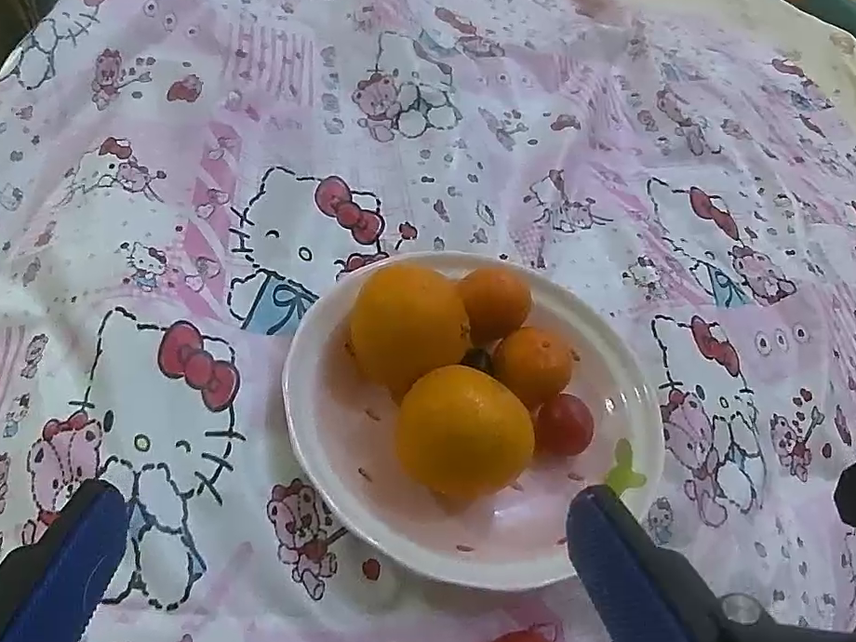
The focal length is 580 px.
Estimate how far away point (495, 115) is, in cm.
46.2
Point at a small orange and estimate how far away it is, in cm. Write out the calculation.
Position in the image: (535, 360)
Edge pixels: (507, 336), (563, 391)
Span in pixels = √((563 − 507)² + (391 − 336)²) = 78 px
Actual span ≈ 4.1 cm
Distance = focal length × actual span / span in pixels = 580 × 4.1 / 78 = 30.5 cm
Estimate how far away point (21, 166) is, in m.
0.328
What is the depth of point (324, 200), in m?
0.361
